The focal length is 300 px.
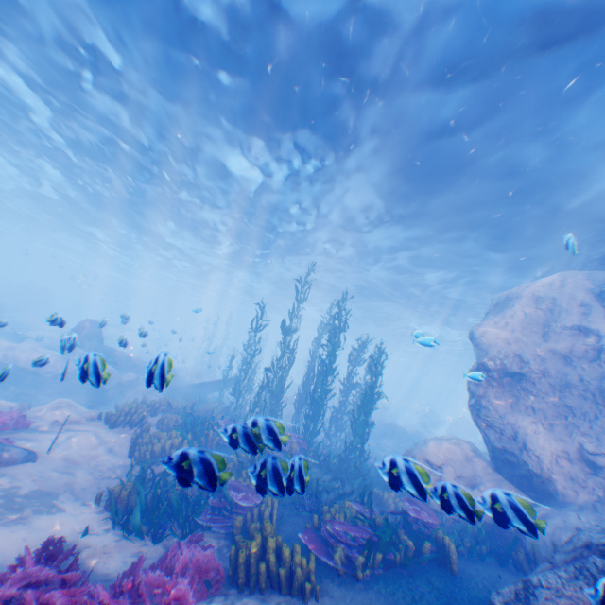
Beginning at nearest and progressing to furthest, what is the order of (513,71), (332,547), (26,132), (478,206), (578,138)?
(332,547), (513,71), (578,138), (478,206), (26,132)

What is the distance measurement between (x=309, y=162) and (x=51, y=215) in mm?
34164

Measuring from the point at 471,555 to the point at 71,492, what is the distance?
29.8 ft

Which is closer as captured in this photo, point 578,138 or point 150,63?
point 578,138

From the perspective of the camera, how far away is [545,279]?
1238cm

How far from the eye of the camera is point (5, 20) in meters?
10.9

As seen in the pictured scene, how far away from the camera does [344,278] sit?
25.7m

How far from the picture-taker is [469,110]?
916 centimetres

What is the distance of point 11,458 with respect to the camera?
705cm

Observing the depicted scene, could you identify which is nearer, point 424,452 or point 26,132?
point 424,452

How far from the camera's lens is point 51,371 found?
18188 millimetres

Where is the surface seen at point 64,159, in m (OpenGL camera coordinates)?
(-15.51, 9.34, -19.73)

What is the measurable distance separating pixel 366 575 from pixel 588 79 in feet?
40.3

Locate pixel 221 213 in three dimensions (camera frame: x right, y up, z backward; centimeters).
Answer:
(-551, 609, -2062)

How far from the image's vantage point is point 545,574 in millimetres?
4434

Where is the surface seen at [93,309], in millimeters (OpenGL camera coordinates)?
(-38027, -1288, -54938)

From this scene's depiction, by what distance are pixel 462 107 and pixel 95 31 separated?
1234 centimetres

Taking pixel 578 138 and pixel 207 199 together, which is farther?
pixel 207 199

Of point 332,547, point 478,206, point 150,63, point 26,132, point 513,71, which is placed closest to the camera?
point 332,547

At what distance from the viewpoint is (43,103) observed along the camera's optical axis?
14820mm

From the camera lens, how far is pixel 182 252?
1273 inches

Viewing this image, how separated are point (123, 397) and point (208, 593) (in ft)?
52.5

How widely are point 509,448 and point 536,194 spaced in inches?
362
